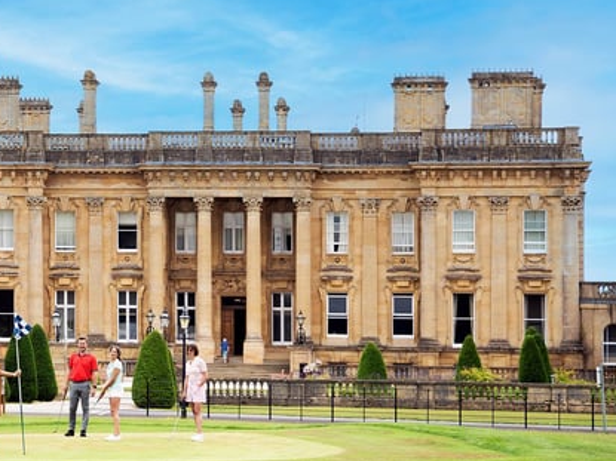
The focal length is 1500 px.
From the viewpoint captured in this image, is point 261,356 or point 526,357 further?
point 261,356

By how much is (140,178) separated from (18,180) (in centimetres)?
587

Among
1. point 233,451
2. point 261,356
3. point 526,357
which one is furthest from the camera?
point 261,356

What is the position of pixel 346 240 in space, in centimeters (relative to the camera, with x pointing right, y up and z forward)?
(186, -50, 7261)

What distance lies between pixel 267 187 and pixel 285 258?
434cm

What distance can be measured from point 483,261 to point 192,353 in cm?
4013

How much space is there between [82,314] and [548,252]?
22539 millimetres

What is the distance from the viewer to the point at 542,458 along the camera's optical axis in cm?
2904

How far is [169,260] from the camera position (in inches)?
2915

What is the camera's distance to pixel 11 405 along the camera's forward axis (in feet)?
169

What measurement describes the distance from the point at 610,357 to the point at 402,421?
2928 centimetres

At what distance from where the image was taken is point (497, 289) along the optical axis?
2786 inches

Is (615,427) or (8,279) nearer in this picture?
(615,427)

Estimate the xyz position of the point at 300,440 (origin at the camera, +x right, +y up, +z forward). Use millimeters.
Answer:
(-162, -4546, 32446)

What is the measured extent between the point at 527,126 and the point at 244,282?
15794 millimetres

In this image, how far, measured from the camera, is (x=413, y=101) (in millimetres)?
73508

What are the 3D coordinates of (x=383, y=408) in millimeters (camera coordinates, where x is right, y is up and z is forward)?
(2558, -6029, 51043)

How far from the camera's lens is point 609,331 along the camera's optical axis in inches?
2806

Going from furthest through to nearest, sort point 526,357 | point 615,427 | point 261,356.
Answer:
point 261,356
point 526,357
point 615,427

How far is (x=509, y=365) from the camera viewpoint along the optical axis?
228 feet

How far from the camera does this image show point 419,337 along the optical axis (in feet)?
235

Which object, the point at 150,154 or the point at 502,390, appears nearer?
the point at 502,390

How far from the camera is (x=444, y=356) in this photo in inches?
2768
